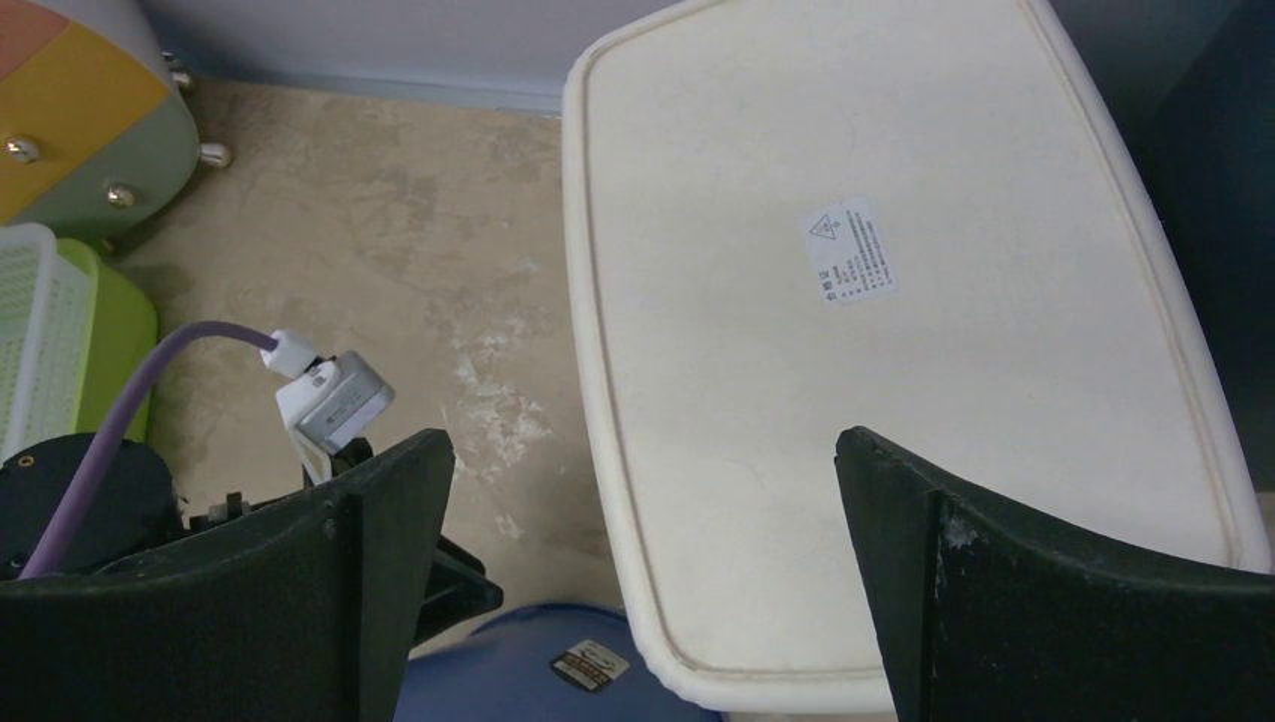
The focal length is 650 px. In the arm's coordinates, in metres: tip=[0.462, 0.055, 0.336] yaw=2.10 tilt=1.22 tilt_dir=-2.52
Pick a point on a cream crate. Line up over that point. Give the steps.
Cream crate: pixel (902, 378)
Going straight down, the gripper lands at: (724, 500)
Gap right in the picture ≈ 0.074 m
Gap up in the picture ≈ 0.046 m
Picture right, in the arm's axes = (cos(yaw), sin(yaw)) = (cos(2.10), sin(2.10)) = (-0.505, 0.863)
Picture up, in the arm's axes = (-sin(yaw), cos(yaw)) = (-0.863, -0.505)
Move = gap right * picture right + gap up * picture up = 0.074 * (-0.505, 0.863) + 0.046 * (-0.863, -0.505) = (-0.077, 0.041) m
Target = tip + move = (0.462, 0.055) + (-0.077, 0.041) = (0.385, 0.096) m
Distance to move = sqrt((-0.077)^2 + 0.041^2) = 0.087 m
Lined up before the move (within 0.02 m)? 0.087 >= 0.02, so no
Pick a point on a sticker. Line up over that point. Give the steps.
Sticker: pixel (847, 250)
Going straight down, the gripper lands at: (724, 500)
Gap right in the picture ≈ 0.058 m
Gap up in the picture ≈ 0.105 m
Picture right, in the arm's axes = (cos(yaw), sin(yaw)) = (cos(2.10), sin(2.10)) = (-0.505, 0.863)
Picture up, in the arm's axes = (-sin(yaw), cos(yaw)) = (-0.863, -0.505)
Move = gap right * picture right + gap up * picture up = 0.058 * (-0.505, 0.863) + 0.105 * (-0.863, -0.505) = (-0.120, -0.003) m
Target = tip + move = (0.462, 0.055) + (-0.120, -0.003) = (0.342, 0.052) m
Distance to move = sqrt((-0.120)^2 + (-0.003)^2) = 0.120 m
Lined up before the move (within 0.02 m)? 0.120 >= 0.02, so no
